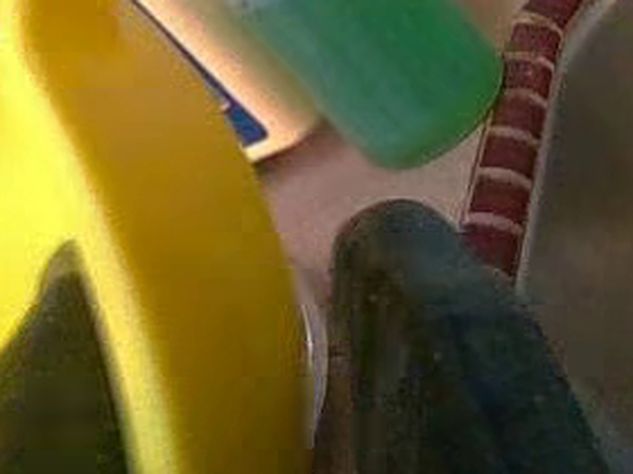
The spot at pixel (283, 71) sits 32.3 cm from the camera.
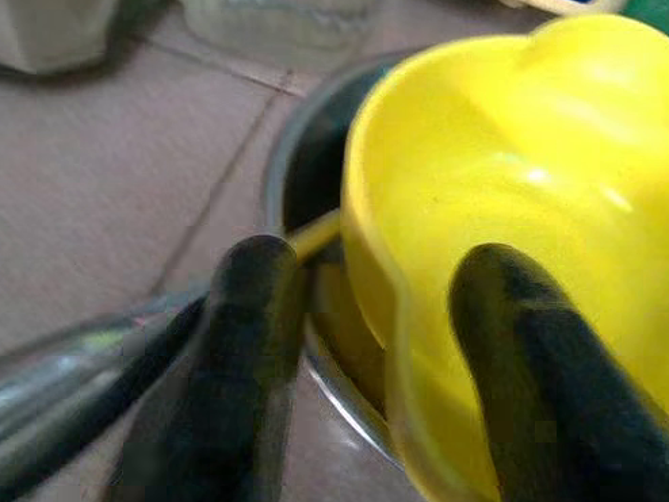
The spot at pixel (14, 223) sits 16.4 cm from the camera.
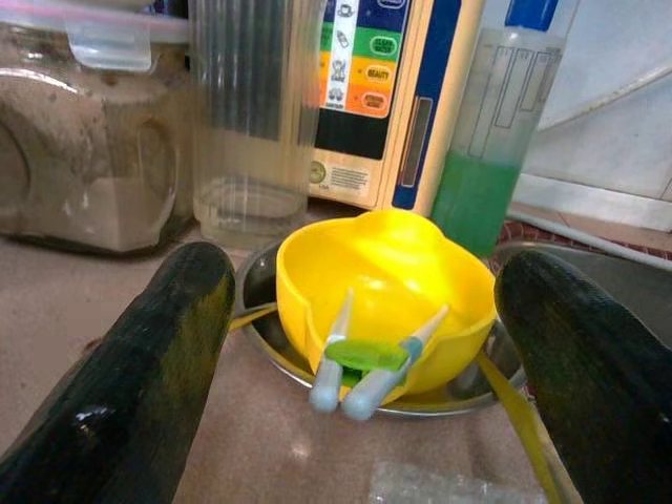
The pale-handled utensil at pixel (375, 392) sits 10.2 cm from the camera.
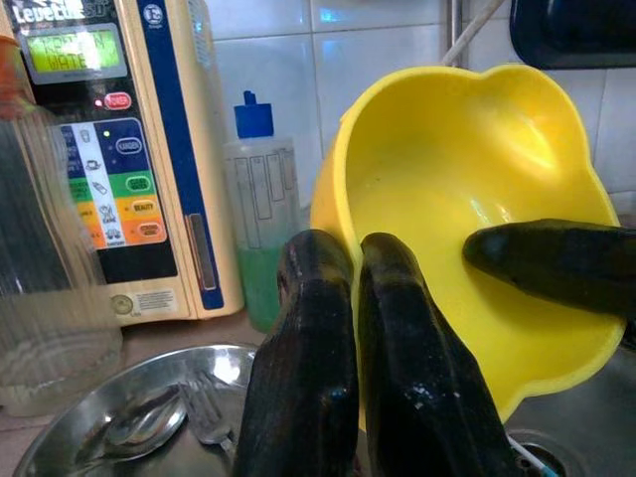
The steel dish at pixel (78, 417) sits 24.4 cm from the camera.
